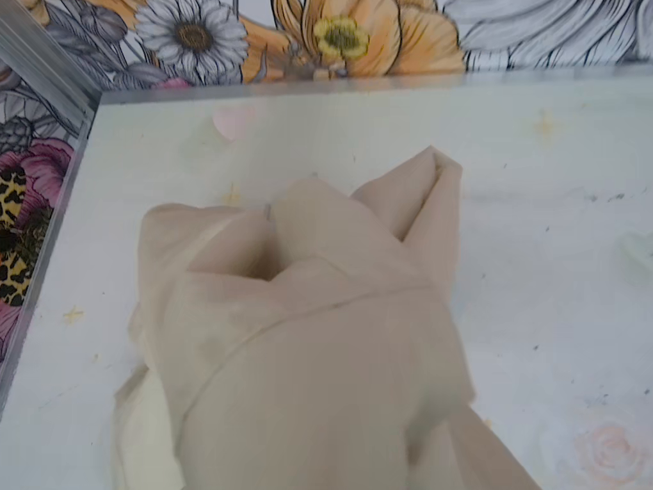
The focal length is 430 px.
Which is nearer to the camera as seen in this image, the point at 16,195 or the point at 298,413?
the point at 298,413

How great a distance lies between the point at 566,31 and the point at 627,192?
6.38 inches

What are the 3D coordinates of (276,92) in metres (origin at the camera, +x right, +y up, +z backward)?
(-0.061, 0.173, -0.503)

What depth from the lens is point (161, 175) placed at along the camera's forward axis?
1.586 feet

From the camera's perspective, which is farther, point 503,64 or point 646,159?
point 503,64

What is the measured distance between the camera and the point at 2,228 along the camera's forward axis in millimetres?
475

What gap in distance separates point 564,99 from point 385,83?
18.6cm

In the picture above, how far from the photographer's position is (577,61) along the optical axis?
46.1 cm

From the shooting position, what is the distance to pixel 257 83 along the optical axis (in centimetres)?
52.6

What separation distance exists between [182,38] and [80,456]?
0.409 m

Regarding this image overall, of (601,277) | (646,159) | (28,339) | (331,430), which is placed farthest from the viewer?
(28,339)

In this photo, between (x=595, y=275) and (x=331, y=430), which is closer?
(x=331, y=430)

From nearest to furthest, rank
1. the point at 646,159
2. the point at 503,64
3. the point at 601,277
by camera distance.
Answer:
the point at 601,277 < the point at 646,159 < the point at 503,64

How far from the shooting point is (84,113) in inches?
22.25

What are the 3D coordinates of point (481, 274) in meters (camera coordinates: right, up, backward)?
(0.138, -0.023, -0.396)

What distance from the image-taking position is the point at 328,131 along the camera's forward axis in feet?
1.540

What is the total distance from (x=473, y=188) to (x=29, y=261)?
51.6 centimetres

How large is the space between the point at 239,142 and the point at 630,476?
1.445 ft

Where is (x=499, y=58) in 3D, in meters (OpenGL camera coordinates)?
(0.189, 0.194, -0.466)

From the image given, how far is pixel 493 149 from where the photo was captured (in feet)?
1.418

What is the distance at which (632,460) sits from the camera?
338mm

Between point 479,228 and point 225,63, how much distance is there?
1.128 feet

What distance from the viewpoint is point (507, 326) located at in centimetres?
38.0
